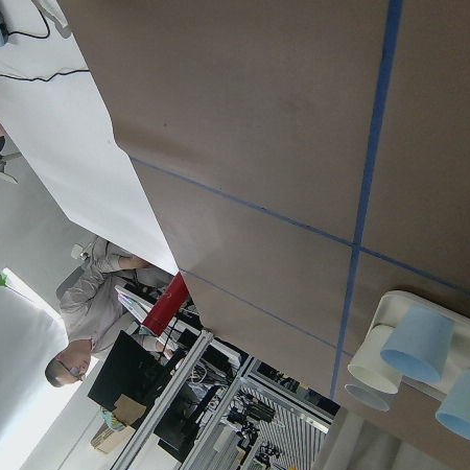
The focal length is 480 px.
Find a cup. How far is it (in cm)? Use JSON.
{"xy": [417, 348], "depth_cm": 60.8}
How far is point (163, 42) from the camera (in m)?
0.544
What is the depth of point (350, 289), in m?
0.747
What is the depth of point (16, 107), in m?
1.246
